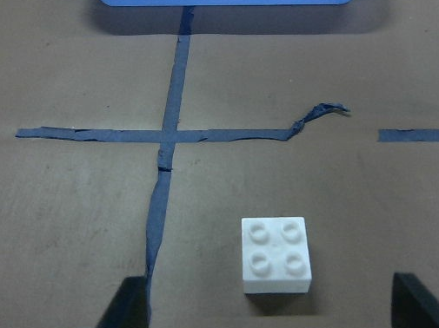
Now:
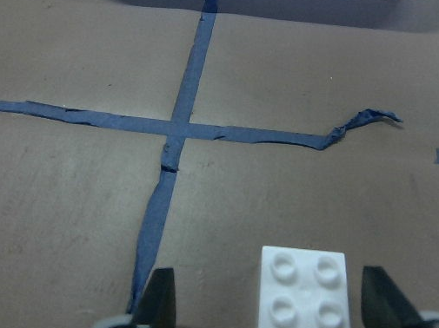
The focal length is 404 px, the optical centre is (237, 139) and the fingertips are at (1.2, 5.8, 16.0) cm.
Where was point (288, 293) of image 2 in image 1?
[262, 250]
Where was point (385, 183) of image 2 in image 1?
[338, 162]
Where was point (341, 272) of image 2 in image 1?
[301, 230]
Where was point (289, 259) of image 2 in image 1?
[262, 226]
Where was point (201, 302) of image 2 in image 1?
[200, 267]
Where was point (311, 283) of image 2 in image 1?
[280, 241]
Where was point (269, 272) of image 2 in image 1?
[248, 237]
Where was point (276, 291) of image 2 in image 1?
[253, 249]
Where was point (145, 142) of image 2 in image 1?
[143, 150]
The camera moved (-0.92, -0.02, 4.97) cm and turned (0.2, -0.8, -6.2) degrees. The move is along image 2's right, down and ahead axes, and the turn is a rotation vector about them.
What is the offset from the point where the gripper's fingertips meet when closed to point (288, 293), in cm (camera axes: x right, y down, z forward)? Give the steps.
In image 1: (262, 250)
Lens distortion: small
Without the rotation = (262, 250) rotated by (-0.2, 0.8, 6.2) degrees = (255, 254)
Parallax in y = 254 − 293 = -39 px
Pixels from centre = 254 − 139 = 115 px
Depth = (focal length × move down − pixels from centre × move ahead) ÷ parallax = (404 × (-0.02) − 115 × 4.97) ÷ (-39) = (-8.08 − 571.55) ÷ (-39) = -579.63 ÷ (-39) = 14.9 cm
Right of the camera = (x − centre x) × depth ÷ focal length = (288 − 237) × 14.9 ÷ 404 = 1.9 cm
Down from the camera = (y − centre y) × depth ÷ focal length = (293 − 139) × 14.9 ÷ 404 = 5.7 cm
Offset = (right, down, depth) − fingertips = (1.9, 5.7, 14.9) − (1.2, 5.8, 16.0) = (0.7, -0.1, -1.1) cm
Between the fingers? yes
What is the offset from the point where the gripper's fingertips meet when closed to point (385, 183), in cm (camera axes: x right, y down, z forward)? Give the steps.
In image 1: (338, 162)
Lens distortion: small
Without the rotation = (338, 162) rotated by (-0.2, 0.8, 6.2) degrees = (341, 175)
Parallax in x = 341 − 385 = -44 px
Pixels from centre = 341 − 237 = 104 px
Depth = (focal length × move right − pixels from centre × move ahead) ÷ parallax = (404 × (-0.92) − 104 × 4.97) ÷ (-44) = (-371.68 − 516.88) ÷ (-44) = -888.56 ÷ (-44) = 20.2 cm
Right of the camera = (x − centre x) × depth ÷ focal length = (385 − 237) × 20.2 ÷ 404 = 7.4 cm
Down from the camera = (y − centre y) × depth ÷ focal length = (183 − 139) × 20.2 ÷ 404 = 2.2 cm
Offset = (right, down, depth) − fingertips = (7.4, 2.2, 20.2) − (1.2, 5.8, 16.0) = (6.2, -3.6, 4.2) cm
Between the fingers? no
